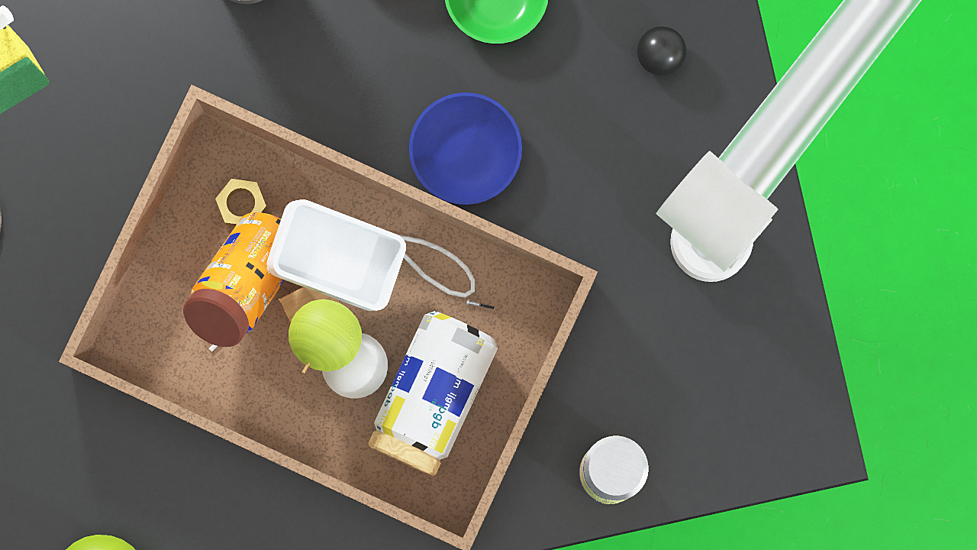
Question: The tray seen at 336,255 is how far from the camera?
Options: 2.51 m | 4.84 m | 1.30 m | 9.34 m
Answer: 2.51 m

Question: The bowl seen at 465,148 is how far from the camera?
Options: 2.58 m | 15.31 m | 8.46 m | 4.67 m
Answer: 2.58 m

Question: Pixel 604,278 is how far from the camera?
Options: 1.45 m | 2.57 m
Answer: 2.57 m

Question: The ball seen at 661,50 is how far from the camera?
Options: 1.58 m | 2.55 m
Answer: 2.55 m

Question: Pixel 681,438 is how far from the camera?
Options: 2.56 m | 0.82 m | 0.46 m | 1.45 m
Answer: 2.56 m

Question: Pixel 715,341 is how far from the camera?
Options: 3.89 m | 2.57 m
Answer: 2.57 m

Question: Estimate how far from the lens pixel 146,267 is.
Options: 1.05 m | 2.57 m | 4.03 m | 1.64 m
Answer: 2.57 m

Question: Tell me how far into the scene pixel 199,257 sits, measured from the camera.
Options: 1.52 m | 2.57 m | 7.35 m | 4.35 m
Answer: 2.57 m

